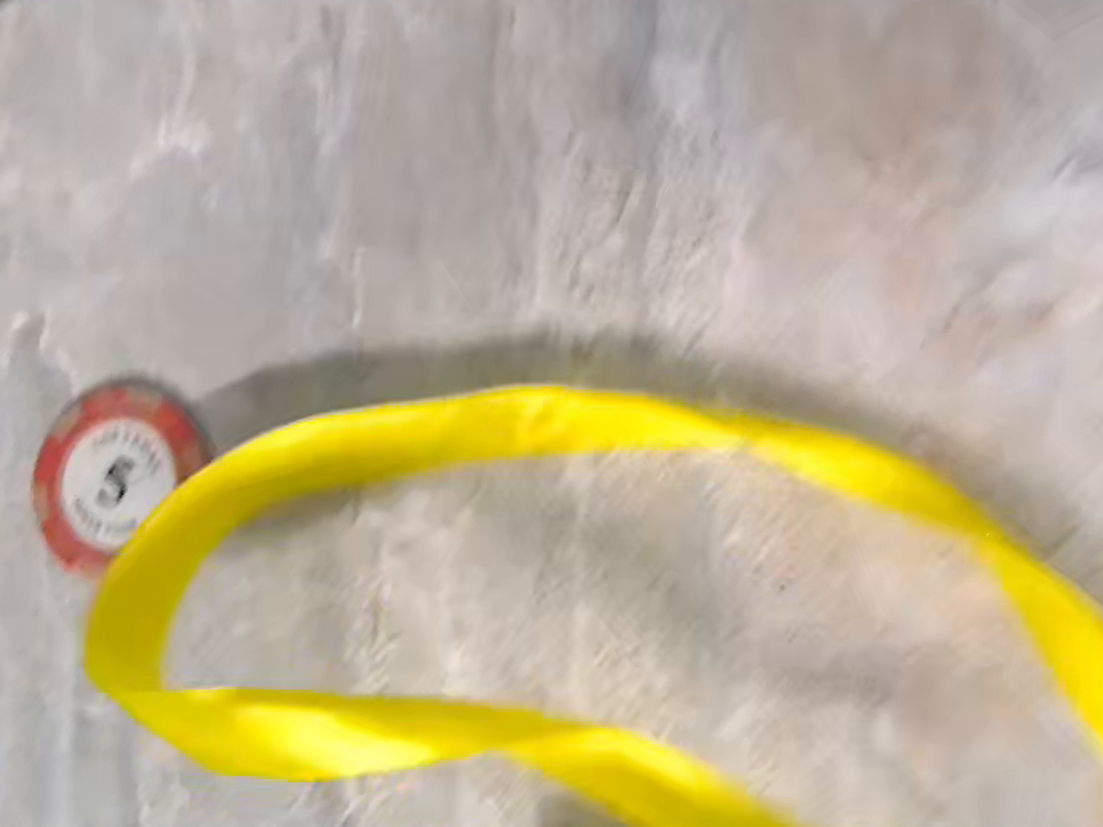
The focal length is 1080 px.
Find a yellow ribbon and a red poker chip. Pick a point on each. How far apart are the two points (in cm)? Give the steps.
Yellow ribbon: pixel (600, 749), depth ~ 22.1 cm
Red poker chip: pixel (115, 479), depth ~ 24.1 cm
Offset in the image plane ~ 12.2 cm
Depth offset = 24.1 - 22.1 = 2.0 cm
Distance = sqrt(offset in the image plane**2 + depth offset**2) = sqrt(12.2**2 + 2.0**2) = 12.4 cm
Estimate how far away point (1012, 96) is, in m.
0.239
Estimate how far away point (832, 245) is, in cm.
23.8
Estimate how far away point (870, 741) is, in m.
0.224
